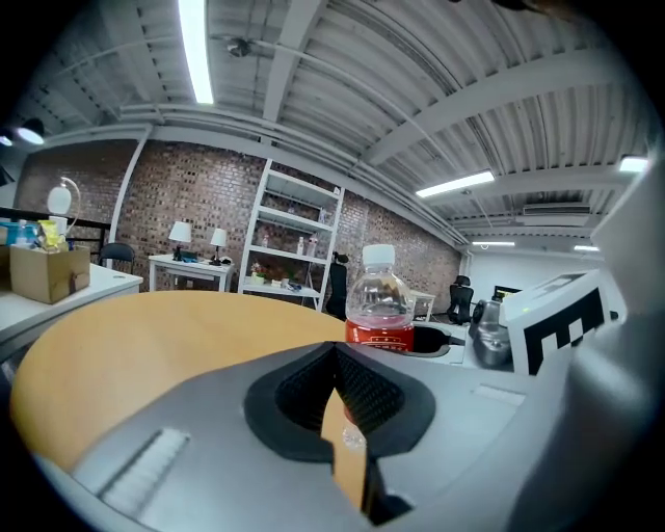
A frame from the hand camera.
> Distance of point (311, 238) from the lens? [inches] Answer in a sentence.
The depth of point (311, 238) is 75.9 in.
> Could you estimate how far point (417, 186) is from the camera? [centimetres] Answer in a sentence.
The z-distance from the camera to point (417, 186) is 286.9 cm.
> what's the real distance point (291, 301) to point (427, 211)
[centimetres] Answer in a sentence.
Measured in 3D, the distance from point (291, 301) to point (427, 211) is 339.0 cm.
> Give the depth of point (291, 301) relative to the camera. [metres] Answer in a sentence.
Point (291, 301) is at a depth of 2.397 m.
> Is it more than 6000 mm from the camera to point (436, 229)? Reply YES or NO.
NO.
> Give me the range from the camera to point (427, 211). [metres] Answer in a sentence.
From the lens, point (427, 211) is about 3.110 m away.
